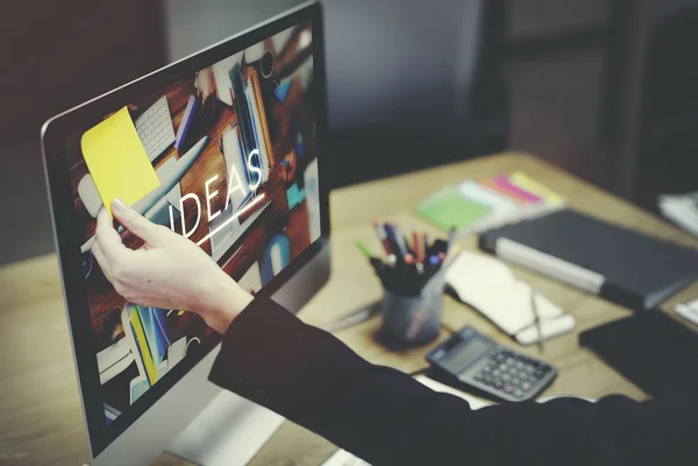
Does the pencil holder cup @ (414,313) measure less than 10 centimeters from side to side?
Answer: yes
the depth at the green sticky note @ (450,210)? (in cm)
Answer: 159.6 centimeters
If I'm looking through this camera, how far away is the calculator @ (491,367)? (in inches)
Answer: 50.3 inches
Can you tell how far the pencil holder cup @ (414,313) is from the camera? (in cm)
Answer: 130.3 centimeters
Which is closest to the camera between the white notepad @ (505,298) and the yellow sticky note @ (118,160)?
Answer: the yellow sticky note
